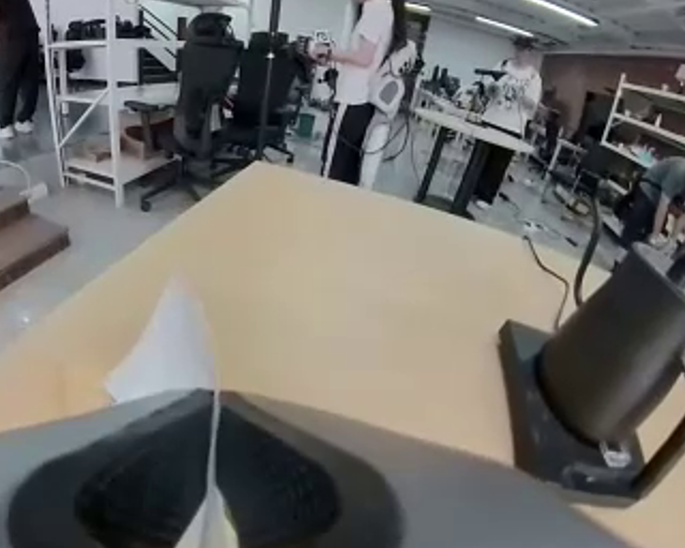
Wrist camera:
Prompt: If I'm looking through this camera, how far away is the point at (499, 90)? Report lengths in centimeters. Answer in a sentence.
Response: The point at (499, 90) sits 249.6 cm from the camera.

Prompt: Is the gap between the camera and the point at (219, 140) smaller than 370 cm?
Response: yes

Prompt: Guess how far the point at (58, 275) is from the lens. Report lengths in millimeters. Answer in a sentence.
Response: Along the camera's viewing axis, the point at (58, 275) is 1082 mm out.

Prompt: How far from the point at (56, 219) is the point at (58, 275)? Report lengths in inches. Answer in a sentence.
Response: The estimated distance from the point at (56, 219) to the point at (58, 275) is 21.6 in.

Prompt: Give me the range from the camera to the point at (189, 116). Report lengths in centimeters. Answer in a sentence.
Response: From where the picture was taken, the point at (189, 116) is about 144.9 cm away.

